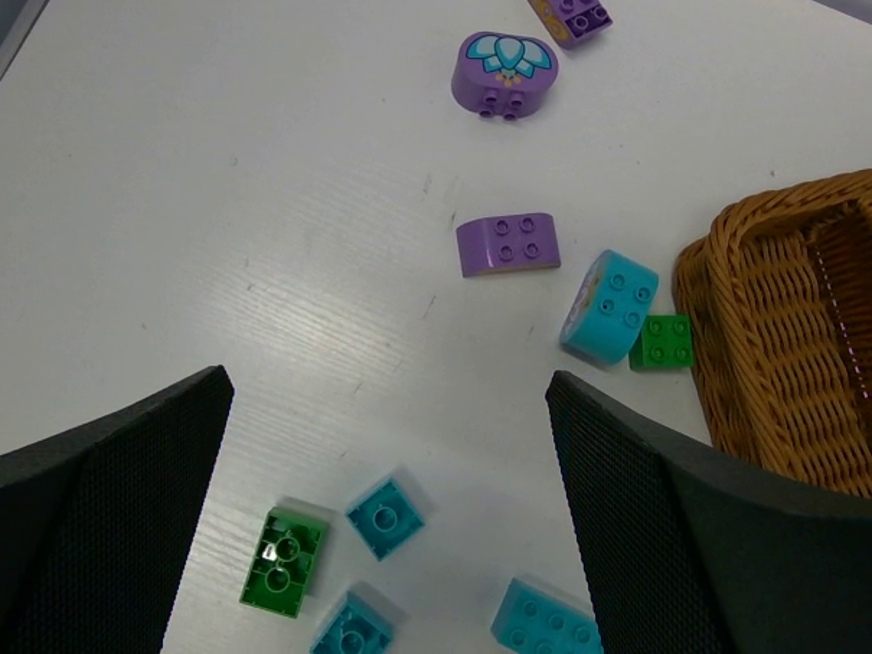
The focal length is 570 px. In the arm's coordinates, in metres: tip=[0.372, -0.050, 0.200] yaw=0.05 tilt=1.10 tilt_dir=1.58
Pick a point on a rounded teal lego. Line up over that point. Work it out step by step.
Rounded teal lego: pixel (617, 293)
Spot straight below the gripper: (374, 409)
Offset right in the picture ≈ 0.134 m
Offset up in the picture ≈ 0.064 m
Picture right, in the arm's axes = (cos(yaw), sin(yaw)) = (cos(0.05), sin(0.05)) = (0.999, 0.050)
Picture up, in the arm's axes = (-sin(yaw), cos(yaw)) = (-0.050, 0.999)
Move = offset right × picture right + offset up × picture up = 0.134 × (0.999, 0.050) + 0.064 × (-0.050, 0.999) = (0.131, 0.071) m
Target = tip + move = (0.372, -0.050) + (0.131, 0.071) = (0.503, 0.021) m
Length of the move = √(0.131² + 0.071²) = 0.149 m
Lined up before the move (within 0.02 m)? 0.149 ≥ 0.02, so no
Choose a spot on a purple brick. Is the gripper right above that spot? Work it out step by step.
Purple brick: pixel (512, 242)
Spot straight below the gripper: (374, 409)
Offset right in the picture ≈ 0.079 m
Offset up in the picture ≈ 0.098 m
Picture right, in the arm's axes = (cos(yaw), sin(yaw)) = (cos(0.05), sin(0.05)) = (0.999, 0.050)
Picture up, in the arm's axes = (-sin(yaw), cos(yaw)) = (-0.050, 0.999)
Move = offset right × picture right + offset up × picture up = 0.079 × (0.999, 0.050) + 0.098 × (-0.050, 0.999) = (0.074, 0.102) m
Target = tip + move = (0.372, -0.050) + (0.074, 0.102) = (0.446, 0.052) m
Length of the move = √(0.074² + 0.102²) = 0.126 m
Lined up (within 0.02 m)? 0.126 ≥ 0.02, so no
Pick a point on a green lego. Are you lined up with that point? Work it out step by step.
Green lego: pixel (290, 542)
Spot straight below the gripper: (374, 409)
Offset right in the picture ≈ -0.044 m
Offset up in the picture ≈ -0.072 m
Picture right, in the arm's axes = (cos(yaw), sin(yaw)) = (cos(0.05), sin(0.05)) = (0.999, 0.050)
Picture up, in the arm's axes = (-sin(yaw), cos(yaw)) = (-0.050, 0.999)
Move = offset right × picture right + offset up × picture up = -0.044 × (0.999, 0.050) + (-0.072) × (-0.050, 0.999) = (-0.040, -0.074) m
Target = tip + move = (0.372, -0.050) + (-0.040, -0.074) = (0.332, -0.124) m
Length of the move = √((-0.040)² + (-0.074)²) = 0.084 m
Lined up (within 0.02 m)? 0.084 ≥ 0.02, so no
